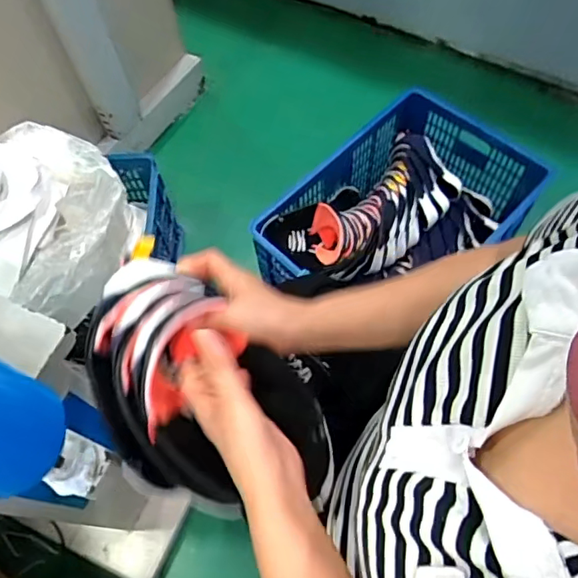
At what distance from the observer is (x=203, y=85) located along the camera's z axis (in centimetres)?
179.2

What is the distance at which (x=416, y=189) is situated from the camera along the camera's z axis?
51.24 inches

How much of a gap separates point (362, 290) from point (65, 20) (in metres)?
1.213

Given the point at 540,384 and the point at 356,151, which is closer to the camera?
the point at 540,384

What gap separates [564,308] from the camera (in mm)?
252

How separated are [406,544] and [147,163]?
1.194 m

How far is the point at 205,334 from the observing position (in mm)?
394

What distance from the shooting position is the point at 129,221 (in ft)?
4.032

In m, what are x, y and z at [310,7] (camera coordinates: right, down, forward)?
(0.082, -1.071, 2.000)

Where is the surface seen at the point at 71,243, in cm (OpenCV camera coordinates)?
(-42.2, -8.9, 102.1)

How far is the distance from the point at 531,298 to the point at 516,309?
23mm

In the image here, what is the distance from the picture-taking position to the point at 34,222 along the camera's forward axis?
3.432 feet

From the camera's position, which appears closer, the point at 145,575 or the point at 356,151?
the point at 145,575

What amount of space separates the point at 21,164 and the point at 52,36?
0.405 m

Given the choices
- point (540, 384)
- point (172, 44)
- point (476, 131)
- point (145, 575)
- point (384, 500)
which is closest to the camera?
point (540, 384)

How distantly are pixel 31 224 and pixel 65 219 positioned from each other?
2.54 inches

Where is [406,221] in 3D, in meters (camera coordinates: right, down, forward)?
(0.286, -0.163, 1.277)

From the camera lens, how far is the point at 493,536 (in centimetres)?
22.8

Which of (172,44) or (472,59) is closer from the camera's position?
(172,44)

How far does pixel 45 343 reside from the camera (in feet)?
2.112

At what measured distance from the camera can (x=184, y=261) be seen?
537 millimetres

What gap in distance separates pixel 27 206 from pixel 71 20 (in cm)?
57.4

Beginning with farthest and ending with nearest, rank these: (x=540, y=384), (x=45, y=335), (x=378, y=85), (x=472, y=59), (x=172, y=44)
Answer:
(x=378, y=85)
(x=472, y=59)
(x=172, y=44)
(x=45, y=335)
(x=540, y=384)
